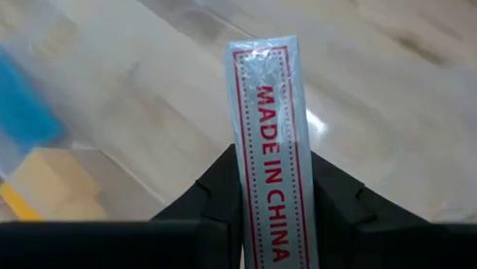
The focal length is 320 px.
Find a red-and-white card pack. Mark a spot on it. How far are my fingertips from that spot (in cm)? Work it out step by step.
Where the fingertips would meet: at (271, 158), depth ≈ 10.9 cm
Red-and-white card pack: at (270, 157), depth ≈ 7.5 cm
Ahead = object depth − fingertip depth = 7.5 − 10.9 = -3.4 cm
Right of the fingertips ≈ -0.3 cm
Down from the fingertips ≈ -0.6 cm
Distance = √(ahead² + right² + down²) = √((-3.4)² + (-0.3)² + (-0.6)²) = 3.5 cm
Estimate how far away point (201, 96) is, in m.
0.21
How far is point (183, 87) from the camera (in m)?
0.22
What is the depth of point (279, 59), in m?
0.08
